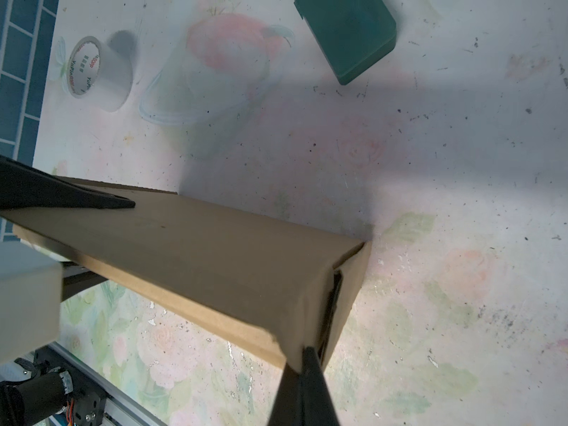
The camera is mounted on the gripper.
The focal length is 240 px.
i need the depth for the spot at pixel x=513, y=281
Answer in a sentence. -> The distance between the lens and the spot at pixel x=513, y=281 is 198 mm.
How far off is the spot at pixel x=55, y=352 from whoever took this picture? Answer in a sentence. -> The camera's distance to the spot at pixel x=55, y=352 comes out to 463 mm.
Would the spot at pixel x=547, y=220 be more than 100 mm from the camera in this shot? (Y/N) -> Y
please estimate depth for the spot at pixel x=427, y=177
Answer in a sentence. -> The picture puts the spot at pixel x=427, y=177 at a depth of 234 mm.
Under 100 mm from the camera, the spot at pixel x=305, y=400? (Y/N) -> Y
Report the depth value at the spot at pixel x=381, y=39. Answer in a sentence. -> The z-distance from the camera to the spot at pixel x=381, y=39 is 240 mm.
